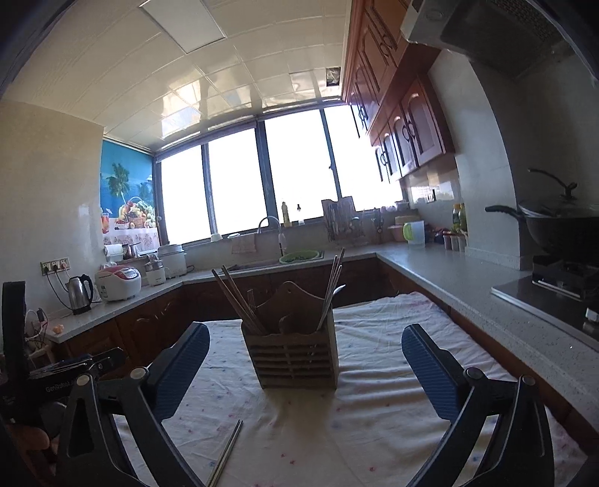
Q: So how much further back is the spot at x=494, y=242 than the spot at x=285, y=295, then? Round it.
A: ~22 cm
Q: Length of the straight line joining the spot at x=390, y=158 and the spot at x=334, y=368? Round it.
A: ~160 cm
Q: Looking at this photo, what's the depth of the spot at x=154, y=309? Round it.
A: ~122 cm
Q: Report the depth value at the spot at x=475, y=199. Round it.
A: ~71 cm
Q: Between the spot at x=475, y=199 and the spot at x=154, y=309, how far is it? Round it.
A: ~180 cm
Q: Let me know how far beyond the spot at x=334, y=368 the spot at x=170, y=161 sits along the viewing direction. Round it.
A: ~187 cm
